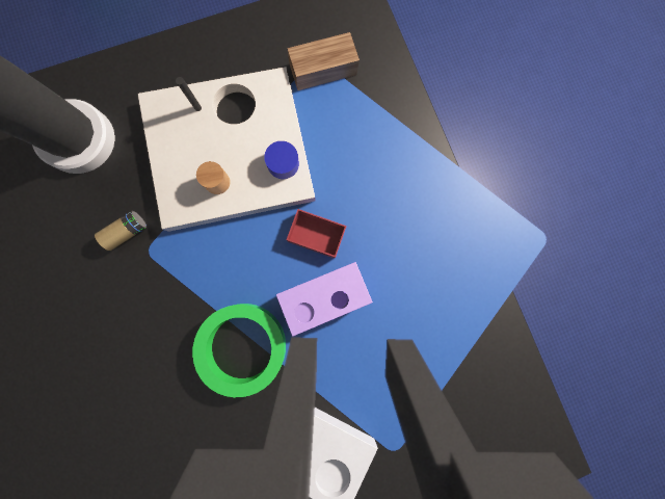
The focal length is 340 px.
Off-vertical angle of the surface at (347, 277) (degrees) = 90
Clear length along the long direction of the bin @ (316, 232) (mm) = 60
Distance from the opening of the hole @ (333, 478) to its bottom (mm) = 9
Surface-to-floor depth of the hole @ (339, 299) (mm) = 20
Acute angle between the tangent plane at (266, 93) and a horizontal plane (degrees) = 0
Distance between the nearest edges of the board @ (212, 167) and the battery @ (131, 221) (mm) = 22
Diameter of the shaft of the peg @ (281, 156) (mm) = 40
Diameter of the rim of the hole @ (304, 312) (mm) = 23
